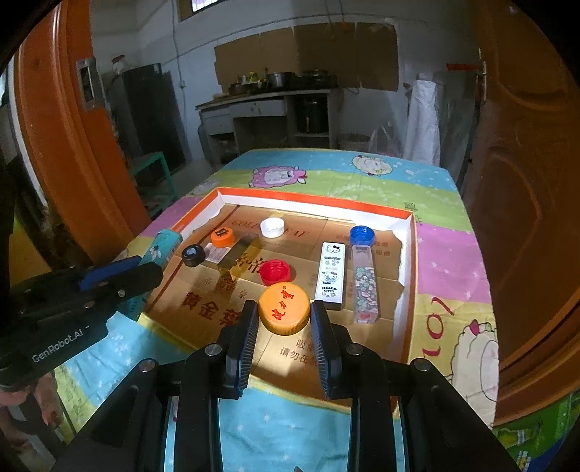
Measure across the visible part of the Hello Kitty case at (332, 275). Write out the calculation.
Physical span ≈ 2.6 cm
Edges: (318, 273), (345, 277)
Span in pixels = √((345 − 318)² + (277 − 273)²) = 27 px
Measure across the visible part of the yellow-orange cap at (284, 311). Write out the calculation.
Physical span ≈ 3.1 cm
Edges: (282, 281), (287, 335)
Span in pixels = √((287 − 282)² + (335 − 281)²) = 54 px
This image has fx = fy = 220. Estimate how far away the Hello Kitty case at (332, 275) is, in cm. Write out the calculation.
Distance from the camera = focal length × physical span / span in pixels = 220 × 2.6 / 27 = 21.2 cm
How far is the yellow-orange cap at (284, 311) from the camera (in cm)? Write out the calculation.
Distance from the camera = focal length × physical span / span in pixels = 220 × 3.1 / 54 = 12.6 cm
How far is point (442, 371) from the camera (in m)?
0.137
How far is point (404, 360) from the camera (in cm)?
13.2
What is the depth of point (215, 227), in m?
0.319
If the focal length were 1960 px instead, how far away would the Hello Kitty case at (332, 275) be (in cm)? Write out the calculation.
Distance from the camera = focal length × physical span / span in pixels = 1960 × 2.6 / 27 = 188.7 cm
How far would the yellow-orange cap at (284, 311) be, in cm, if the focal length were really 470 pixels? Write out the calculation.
Distance from the camera = focal length × physical span / span in pixels = 470 × 3.1 / 54 = 27.0 cm
